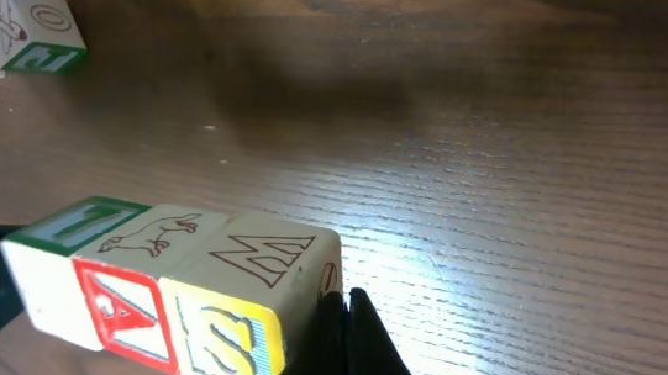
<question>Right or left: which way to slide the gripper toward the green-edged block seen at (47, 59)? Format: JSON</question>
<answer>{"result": "left"}</answer>
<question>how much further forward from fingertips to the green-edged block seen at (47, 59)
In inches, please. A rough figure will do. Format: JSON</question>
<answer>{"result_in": 5}</answer>
